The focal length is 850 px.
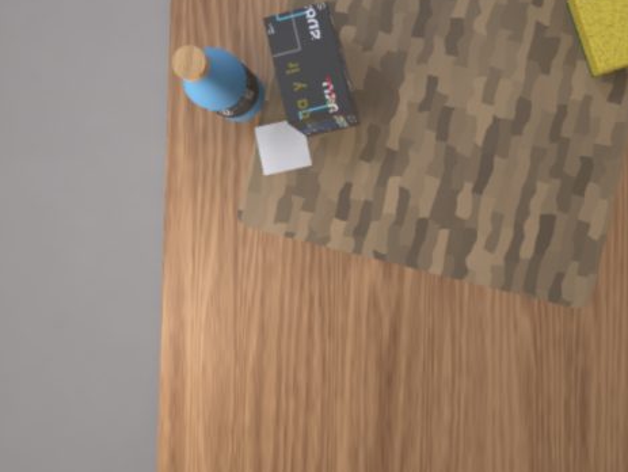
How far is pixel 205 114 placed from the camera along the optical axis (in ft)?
3.16

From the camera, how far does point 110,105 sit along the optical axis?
5.243 ft

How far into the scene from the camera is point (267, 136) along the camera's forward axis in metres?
0.95

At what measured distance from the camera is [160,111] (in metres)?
1.59

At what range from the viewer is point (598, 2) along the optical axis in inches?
34.47

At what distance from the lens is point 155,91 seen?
158.8 cm

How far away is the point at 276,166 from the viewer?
952 mm

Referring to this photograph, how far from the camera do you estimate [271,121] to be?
0.95 metres

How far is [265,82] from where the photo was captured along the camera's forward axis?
3.132 ft
